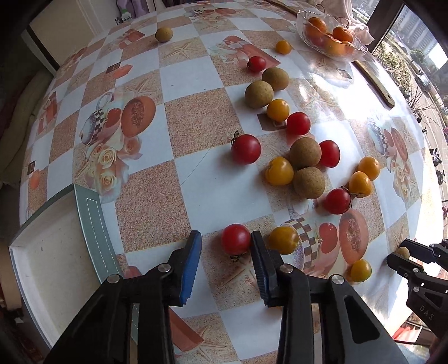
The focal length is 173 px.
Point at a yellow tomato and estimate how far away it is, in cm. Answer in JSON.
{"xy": [283, 240], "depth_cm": 10.9}
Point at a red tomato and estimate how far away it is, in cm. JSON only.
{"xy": [236, 239], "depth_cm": 10.7}
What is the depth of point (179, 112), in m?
0.145
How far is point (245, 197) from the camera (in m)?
0.130
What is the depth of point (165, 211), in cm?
12.8
